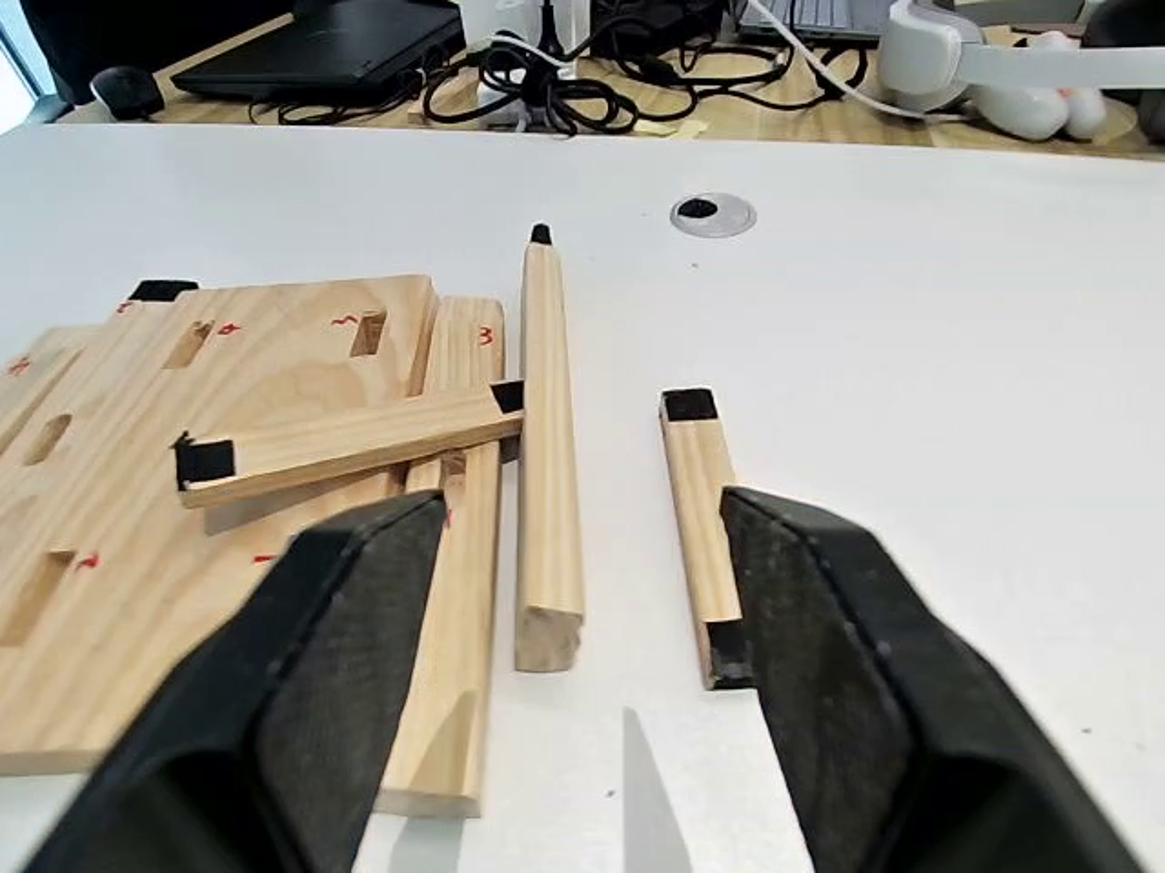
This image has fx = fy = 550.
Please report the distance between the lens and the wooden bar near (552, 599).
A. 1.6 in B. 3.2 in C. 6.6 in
C.

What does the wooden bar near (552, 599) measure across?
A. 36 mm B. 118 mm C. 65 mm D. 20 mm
D.

